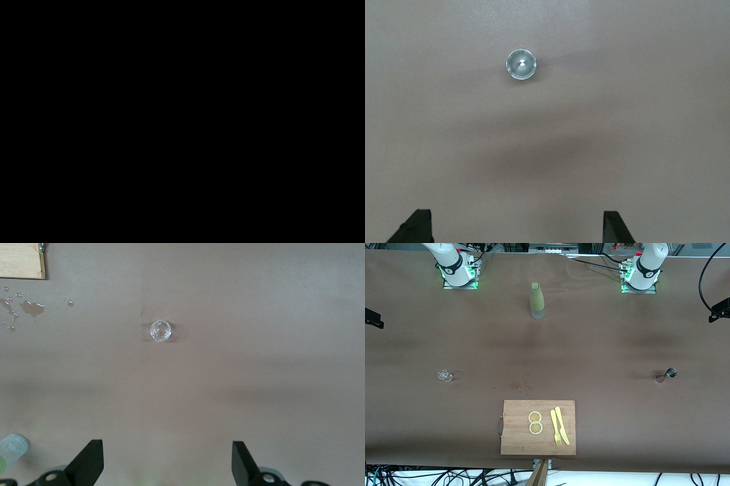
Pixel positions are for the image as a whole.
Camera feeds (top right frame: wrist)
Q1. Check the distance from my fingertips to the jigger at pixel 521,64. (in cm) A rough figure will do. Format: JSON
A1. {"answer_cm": 42}

